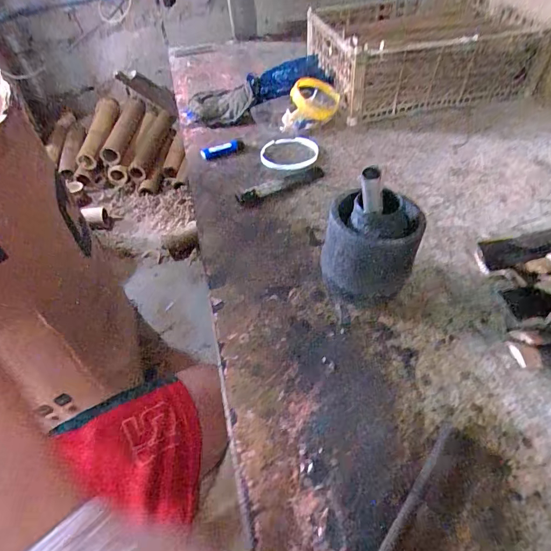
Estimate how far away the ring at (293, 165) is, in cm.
72.9
